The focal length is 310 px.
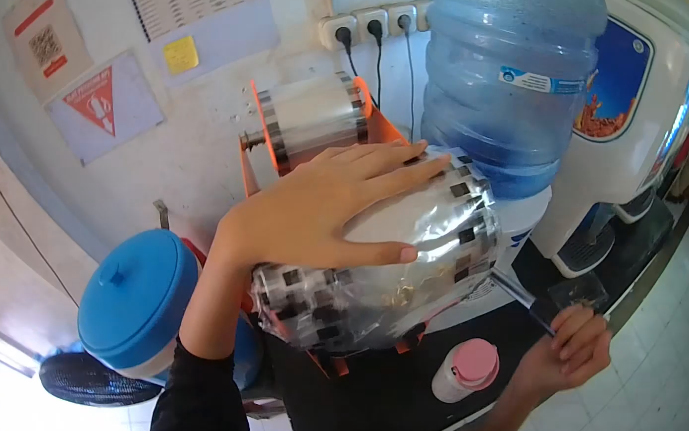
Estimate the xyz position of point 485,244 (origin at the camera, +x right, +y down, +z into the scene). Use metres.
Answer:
(0.114, 0.024, 0.226)

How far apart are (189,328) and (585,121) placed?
70.9 centimetres

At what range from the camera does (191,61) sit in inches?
22.95

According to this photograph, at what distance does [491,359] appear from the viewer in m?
0.41

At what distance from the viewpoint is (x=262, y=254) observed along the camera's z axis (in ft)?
0.63

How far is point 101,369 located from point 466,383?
4.031 feet

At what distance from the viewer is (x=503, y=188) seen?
15.89 inches

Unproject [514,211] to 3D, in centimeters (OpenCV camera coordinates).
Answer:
(31.5, -0.6, 50.1)

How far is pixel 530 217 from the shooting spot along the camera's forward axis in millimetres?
509

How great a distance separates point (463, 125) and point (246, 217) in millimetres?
315

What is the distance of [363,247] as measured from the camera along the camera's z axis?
19.1 centimetres

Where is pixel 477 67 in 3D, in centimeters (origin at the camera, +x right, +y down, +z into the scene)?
(17.0, -18.5, 32.5)

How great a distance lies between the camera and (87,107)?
527mm

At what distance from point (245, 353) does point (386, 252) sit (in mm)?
791

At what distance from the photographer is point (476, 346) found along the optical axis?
41.6cm

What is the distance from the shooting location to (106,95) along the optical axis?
1.740 ft
